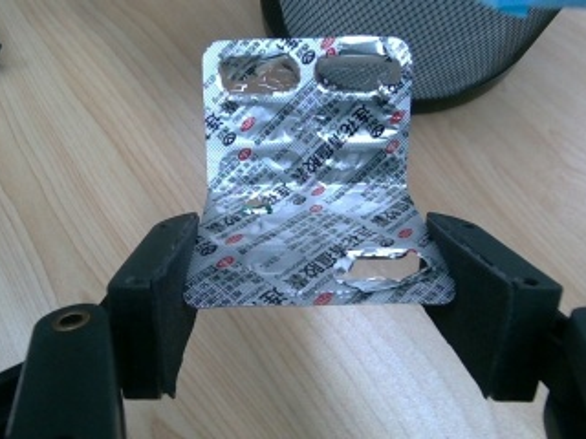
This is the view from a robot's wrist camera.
Q1. What's the distance to the spot at pixel x=440, y=284 from the camera position? Round it.
A1. The camera is 8cm from the spot at pixel x=440, y=284.

Q2. What's the straight distance from the foil blister pack at x=310, y=172 over to the spot at pixel x=579, y=150? Round it.
A2. Straight line: 23cm.

Q3. Can you tell how far the foil blister pack at x=310, y=172 is from the camera? Round it.
A3. About 10cm from the camera.

Q4. closer one? the spot at pixel x=352, y=198 / the spot at pixel x=105, y=123
A4. I'd say the spot at pixel x=352, y=198.

Q5. What distance separates the spot at pixel x=550, y=231 from the spot at pixel x=105, y=123? Round it.
A5. roughly 27cm

Q6. The spot at pixel x=550, y=231 — depth? Round it.
A6. The camera is 22cm from the spot at pixel x=550, y=231.

Q7. From the spot at pixel x=151, y=128, how far is the spot at pixel x=352, y=198? Round it.
A7. ~19cm

Q8. the depth at the spot at pixel x=151, y=128? Round it.
A8. Roughly 24cm.

